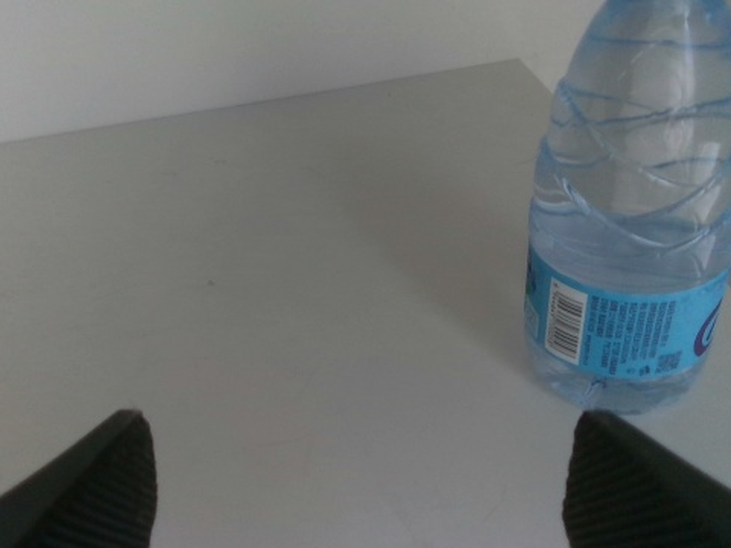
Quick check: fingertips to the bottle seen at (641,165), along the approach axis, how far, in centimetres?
10.2
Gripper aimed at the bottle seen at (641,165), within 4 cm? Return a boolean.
false
